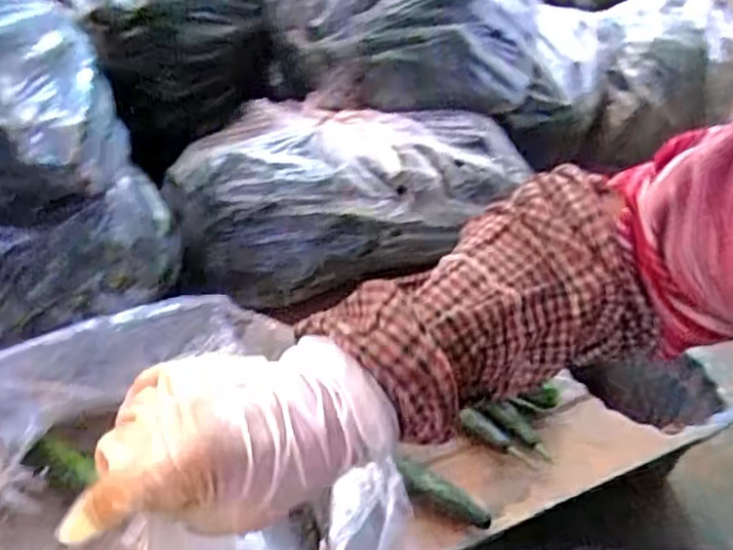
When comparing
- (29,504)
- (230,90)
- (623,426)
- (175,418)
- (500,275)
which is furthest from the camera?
(230,90)

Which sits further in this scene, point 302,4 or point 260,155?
point 302,4

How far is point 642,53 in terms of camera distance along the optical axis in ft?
4.266

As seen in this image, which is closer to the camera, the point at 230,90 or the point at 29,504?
the point at 29,504

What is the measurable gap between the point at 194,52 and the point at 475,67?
42.9 cm

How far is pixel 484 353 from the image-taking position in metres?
0.327

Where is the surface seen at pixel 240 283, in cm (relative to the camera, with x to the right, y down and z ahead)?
(-17.1, 1.2, 90.0)

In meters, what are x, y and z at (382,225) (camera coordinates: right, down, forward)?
(0.019, -0.063, 0.857)

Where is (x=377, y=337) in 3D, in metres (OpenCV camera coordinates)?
(0.005, 0.027, 0.293)

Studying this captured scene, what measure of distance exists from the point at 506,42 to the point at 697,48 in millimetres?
518

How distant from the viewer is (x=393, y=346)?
0.291 m

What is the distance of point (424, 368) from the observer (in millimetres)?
290

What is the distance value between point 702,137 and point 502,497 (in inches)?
17.59

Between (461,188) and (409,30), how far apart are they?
0.251m

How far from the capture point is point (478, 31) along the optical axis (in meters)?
1.003

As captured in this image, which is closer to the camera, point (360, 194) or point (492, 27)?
point (360, 194)

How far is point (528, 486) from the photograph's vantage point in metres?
0.682

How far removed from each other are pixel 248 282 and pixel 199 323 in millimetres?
132

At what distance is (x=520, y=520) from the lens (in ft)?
2.146

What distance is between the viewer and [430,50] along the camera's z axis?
3.193 ft

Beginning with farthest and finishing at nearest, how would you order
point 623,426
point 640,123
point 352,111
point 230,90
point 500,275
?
point 640,123 → point 230,90 → point 352,111 → point 623,426 → point 500,275

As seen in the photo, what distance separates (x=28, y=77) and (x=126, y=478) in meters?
0.571

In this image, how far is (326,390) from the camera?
29.7cm
